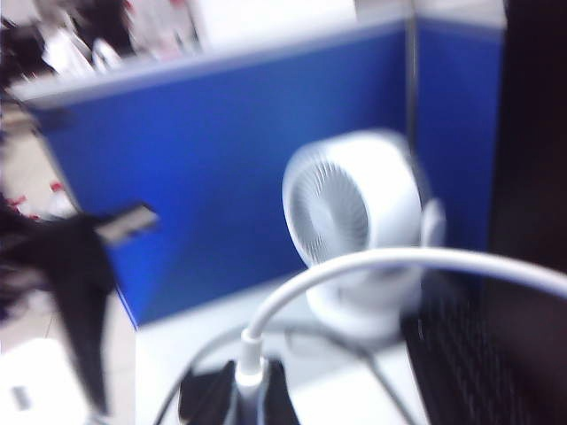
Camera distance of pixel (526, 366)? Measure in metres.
Pixel (526, 366) sits about 0.395 metres away.
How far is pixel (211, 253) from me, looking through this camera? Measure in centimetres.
Looks like 70.8 centimetres.
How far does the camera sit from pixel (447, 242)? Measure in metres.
It's roughly 0.714 metres from the lens.
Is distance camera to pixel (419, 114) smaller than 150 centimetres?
yes
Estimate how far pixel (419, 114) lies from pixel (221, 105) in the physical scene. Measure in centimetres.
The distance is about 32.5 centimetres.
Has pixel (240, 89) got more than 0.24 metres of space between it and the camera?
yes
